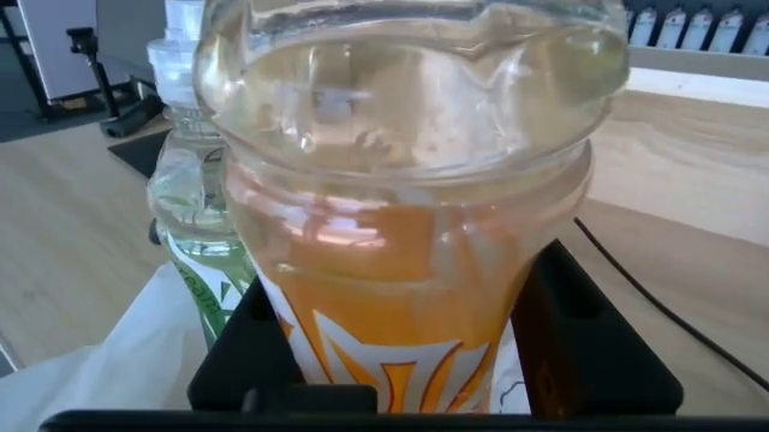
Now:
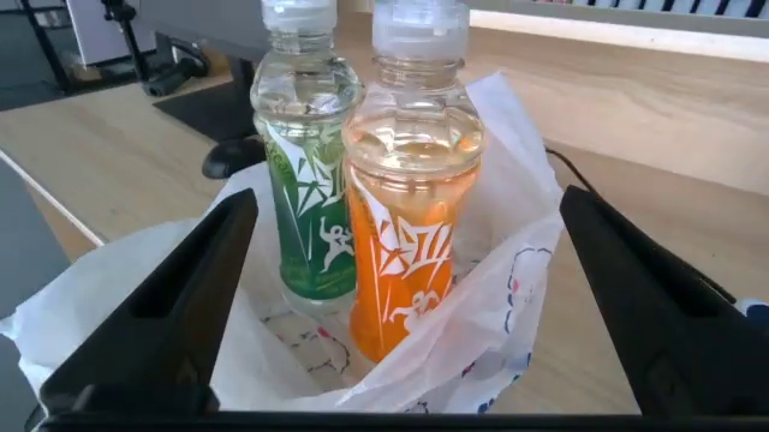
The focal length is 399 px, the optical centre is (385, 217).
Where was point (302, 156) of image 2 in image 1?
[223, 280]
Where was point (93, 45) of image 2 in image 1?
[58, 78]
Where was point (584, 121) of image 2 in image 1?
[593, 169]
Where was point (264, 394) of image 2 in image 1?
out of view
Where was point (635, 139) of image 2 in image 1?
[652, 191]
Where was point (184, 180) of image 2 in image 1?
[128, 246]
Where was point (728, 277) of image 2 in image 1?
out of view
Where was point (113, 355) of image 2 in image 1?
on the gripper
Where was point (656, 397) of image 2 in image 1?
on the gripper
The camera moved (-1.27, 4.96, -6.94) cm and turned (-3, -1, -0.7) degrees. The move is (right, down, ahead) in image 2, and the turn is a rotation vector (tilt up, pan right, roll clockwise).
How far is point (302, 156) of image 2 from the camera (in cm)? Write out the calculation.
In image 1: (223, 280)
Lens distortion: small
Without the rotation = (223, 280) rotated by (3, 1, 0.7) degrees = (231, 256)
Shift in y = 256 - 156 = 100 px
Pixels from centre = 256 - 217 = 39 px
Depth = (focal length × move down - pixels from centre × move ahead) / shift = (399 × 4.96 - 39 × (-6.94)) / 100 = (1979.04 - (-270.66)) / 100 = 2249.7 / 100 = 22.5 cm
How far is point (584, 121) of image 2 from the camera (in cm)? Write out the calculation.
In image 1: (593, 169)
Lens distortion: small
Without the rotation = (593, 169) rotated by (3, 1, 0.7) degrees = (604, 150)
Shift in y = 150 - 121 = 29 px
Pixels from centre = 150 - 217 = -67 px
Depth = (focal length × move down - pixels from centre × move ahead) / shift = (399 × 4.96 - (-67) × (-6.94)) / 29 = (1979.04 - 464.98) / 29 = 1514.06 / 29 = 52.2 cm
